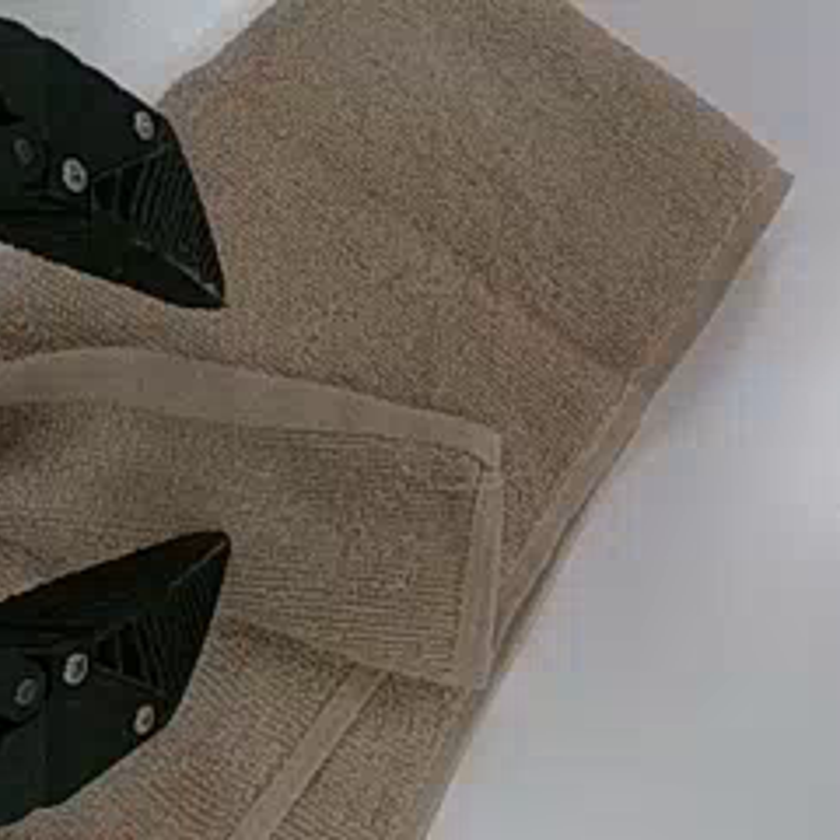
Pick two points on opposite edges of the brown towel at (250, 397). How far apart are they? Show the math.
Real size ≈ 18.2 cm
Endpoints: (9, 261), (548, 566)
Size in the image = √((548 - 9)² + (566 - 261)²) = 619 px
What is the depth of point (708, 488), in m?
0.267
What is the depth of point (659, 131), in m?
0.277
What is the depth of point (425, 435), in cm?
23.5
